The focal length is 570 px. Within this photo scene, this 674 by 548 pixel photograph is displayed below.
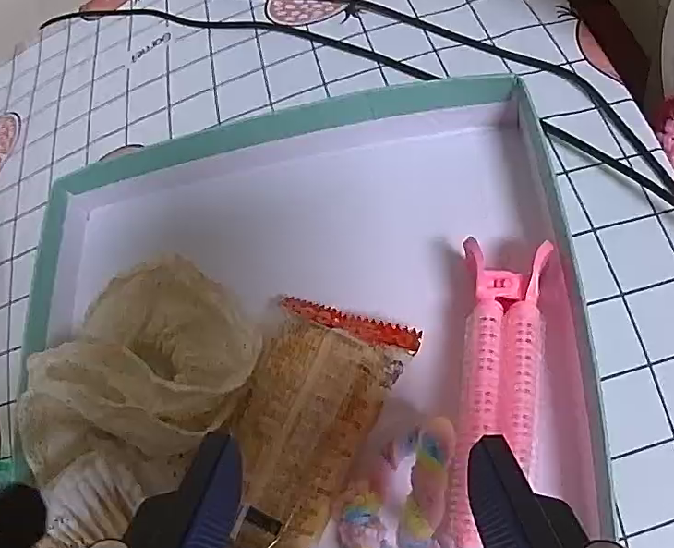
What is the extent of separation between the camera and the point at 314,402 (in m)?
0.188

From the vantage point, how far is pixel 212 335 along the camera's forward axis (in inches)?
8.37

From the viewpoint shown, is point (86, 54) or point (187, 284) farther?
point (86, 54)

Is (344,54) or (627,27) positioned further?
(627,27)

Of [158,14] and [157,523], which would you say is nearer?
[157,523]

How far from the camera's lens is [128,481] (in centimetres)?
19.0

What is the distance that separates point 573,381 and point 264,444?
10.8 cm

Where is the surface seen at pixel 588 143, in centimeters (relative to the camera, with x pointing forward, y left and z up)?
(22.7, -10.9, 5.8)

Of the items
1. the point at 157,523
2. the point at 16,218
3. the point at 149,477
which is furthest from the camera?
the point at 16,218

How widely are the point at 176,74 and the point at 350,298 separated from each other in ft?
0.618

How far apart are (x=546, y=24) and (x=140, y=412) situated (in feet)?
0.850

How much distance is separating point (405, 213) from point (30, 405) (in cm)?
17.4

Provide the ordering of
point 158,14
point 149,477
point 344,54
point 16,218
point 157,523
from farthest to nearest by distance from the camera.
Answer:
1. point 158,14
2. point 16,218
3. point 344,54
4. point 149,477
5. point 157,523

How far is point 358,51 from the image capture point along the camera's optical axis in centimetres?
28.0

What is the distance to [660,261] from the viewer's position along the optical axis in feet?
0.655

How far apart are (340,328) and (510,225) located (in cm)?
8.0

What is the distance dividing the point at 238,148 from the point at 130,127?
97 millimetres

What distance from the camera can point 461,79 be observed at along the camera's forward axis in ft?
0.724

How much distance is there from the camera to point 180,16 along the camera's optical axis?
34.4 cm

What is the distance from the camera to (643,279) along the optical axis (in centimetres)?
19.9

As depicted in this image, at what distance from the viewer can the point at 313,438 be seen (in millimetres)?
183

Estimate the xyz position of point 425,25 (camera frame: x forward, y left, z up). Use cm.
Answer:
(27.6, -4.6, 13.1)

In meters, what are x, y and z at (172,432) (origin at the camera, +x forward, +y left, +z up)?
(0.185, 0.057, -0.054)
